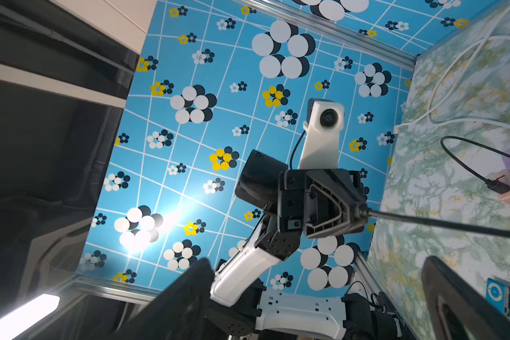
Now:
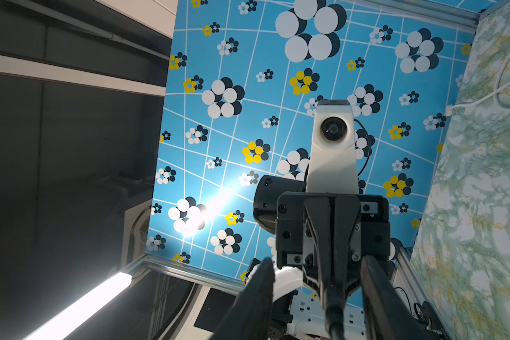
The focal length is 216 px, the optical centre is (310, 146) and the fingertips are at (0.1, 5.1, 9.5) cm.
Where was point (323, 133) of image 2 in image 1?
[321, 121]
